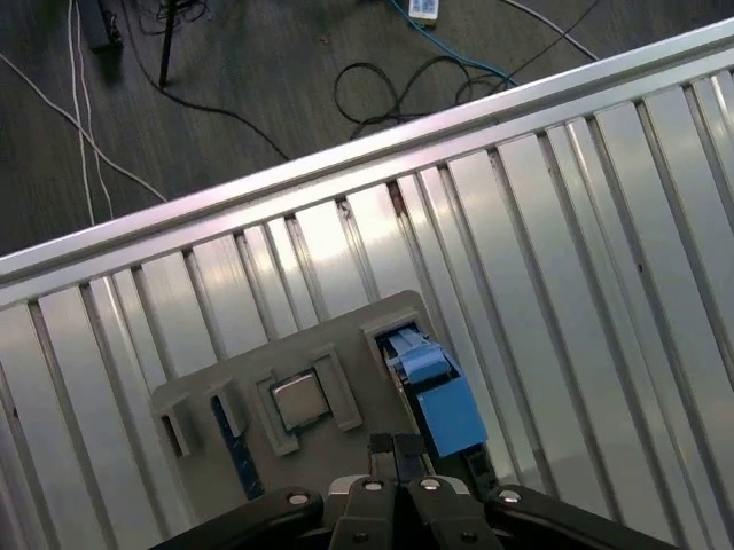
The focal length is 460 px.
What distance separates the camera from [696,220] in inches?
13.50

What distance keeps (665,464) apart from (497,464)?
127mm

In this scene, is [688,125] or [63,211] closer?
[688,125]

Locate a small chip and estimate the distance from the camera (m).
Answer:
(299, 401), 0.315 m

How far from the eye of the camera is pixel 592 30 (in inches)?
47.66

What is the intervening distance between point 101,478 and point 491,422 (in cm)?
29.0

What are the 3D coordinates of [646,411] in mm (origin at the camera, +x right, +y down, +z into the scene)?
(211, 99, 337)

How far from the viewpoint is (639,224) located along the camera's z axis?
34.1cm

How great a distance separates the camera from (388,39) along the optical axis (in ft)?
3.888

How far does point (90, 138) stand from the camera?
117.4 centimetres

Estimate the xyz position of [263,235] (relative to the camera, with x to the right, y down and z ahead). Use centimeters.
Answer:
(-7.5, -3.3, 33.7)

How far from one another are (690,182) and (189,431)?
0.411 m

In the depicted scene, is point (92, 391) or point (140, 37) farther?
point (140, 37)

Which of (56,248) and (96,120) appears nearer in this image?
(56,248)

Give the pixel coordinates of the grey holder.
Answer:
(333,331)

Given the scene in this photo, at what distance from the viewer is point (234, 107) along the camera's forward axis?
46.41 inches

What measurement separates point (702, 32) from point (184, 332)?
1.478 ft

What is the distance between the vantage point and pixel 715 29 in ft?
1.122

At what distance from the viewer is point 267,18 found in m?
1.184
